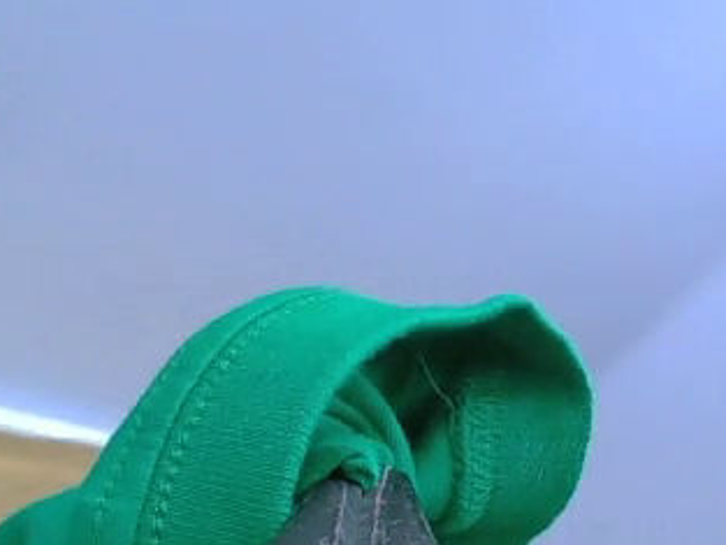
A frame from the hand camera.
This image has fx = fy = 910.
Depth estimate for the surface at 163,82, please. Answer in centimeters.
64.7

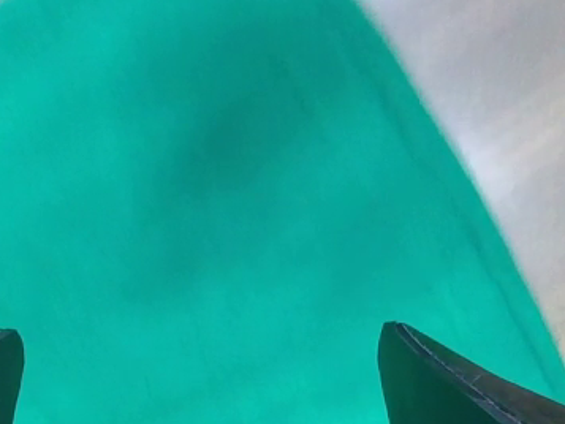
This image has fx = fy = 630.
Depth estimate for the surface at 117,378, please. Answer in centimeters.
22.9

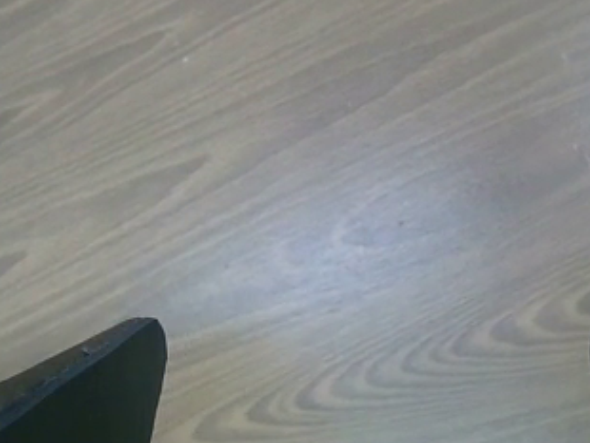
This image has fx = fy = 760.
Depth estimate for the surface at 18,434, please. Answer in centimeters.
9.9

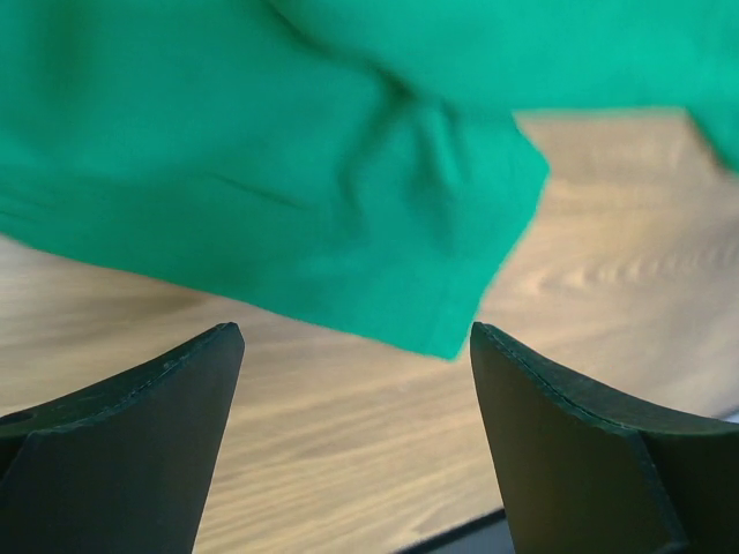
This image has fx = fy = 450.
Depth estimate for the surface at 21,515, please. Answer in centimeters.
6.1

